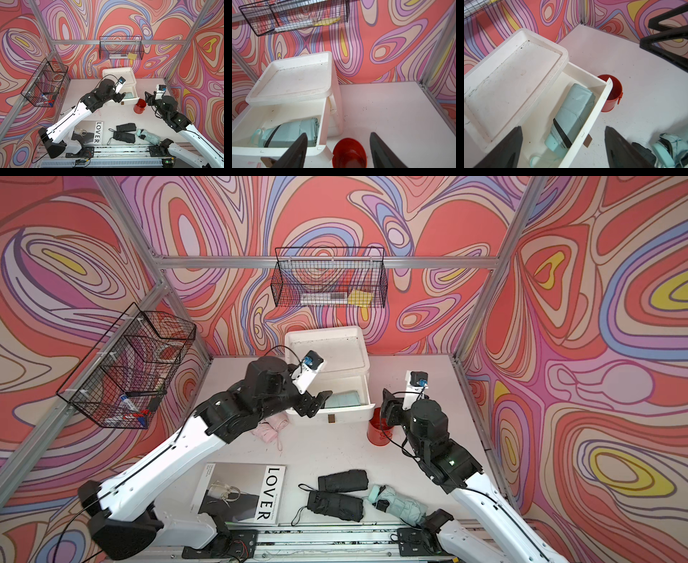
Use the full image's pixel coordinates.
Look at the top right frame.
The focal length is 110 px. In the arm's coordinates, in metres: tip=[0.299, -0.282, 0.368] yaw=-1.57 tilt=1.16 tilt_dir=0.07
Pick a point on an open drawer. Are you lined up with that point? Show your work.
Open drawer: at (591, 119)
Where the gripper would land if lowered vertically: (574, 150)
Error right in the image ≈ 0.037 m
Error up in the image ≈ 0.047 m
Image right, in the arm's axes = (cos(yaw), sin(yaw)) = (cos(-1.57), sin(-1.57)) = (0.001, -1.000)
Image up, in the arm's axes = (-sin(yaw), cos(yaw)) = (1.000, 0.001)
Move = error right × image right + error up × image up = 0.037 × (0.001, -1.000) + 0.047 × (1.000, 0.001) = (0.047, -0.037) m
Target = tip + move = (0.299, -0.282) + (0.047, -0.037) = (0.346, -0.319) m
Length of the move = √(0.047² + (-0.037)²) = 0.060 m
Lined up (within 0.02 m)? 0.060 ≥ 0.02, so no
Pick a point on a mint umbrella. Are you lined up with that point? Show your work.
Mint umbrella: at (571, 111)
Where the gripper would land if lowered vertically: (574, 150)
Error right in the image ≈ -0.002 m
Error up in the image ≈ 0.075 m
Image right, in the arm's axes = (cos(yaw), sin(yaw)) = (cos(-1.57), sin(-1.57)) = (0.001, -1.000)
Image up, in the arm's axes = (-sin(yaw), cos(yaw)) = (1.000, 0.001)
Move = error right × image right + error up × image up = -0.002 × (0.001, -1.000) + 0.075 × (1.000, 0.001) = (0.075, 0.002) m
Target = tip + move = (0.299, -0.282) + (0.075, 0.002) = (0.374, -0.280) m
Length of the move = √(0.075² + 0.002²) = 0.075 m
Lined up (within 0.02 m)? 0.075 ≥ 0.02, so no
